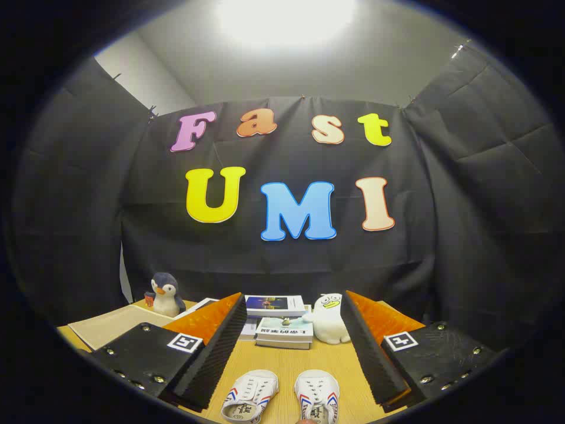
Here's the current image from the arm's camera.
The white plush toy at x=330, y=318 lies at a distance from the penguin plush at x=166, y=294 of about 56.2 cm.
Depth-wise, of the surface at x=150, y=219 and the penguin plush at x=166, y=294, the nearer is the penguin plush at x=166, y=294.
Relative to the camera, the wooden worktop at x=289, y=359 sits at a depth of 37.8 cm.
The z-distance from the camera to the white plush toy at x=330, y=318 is 47.5 cm.
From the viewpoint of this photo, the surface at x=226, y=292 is 88.4 cm away.
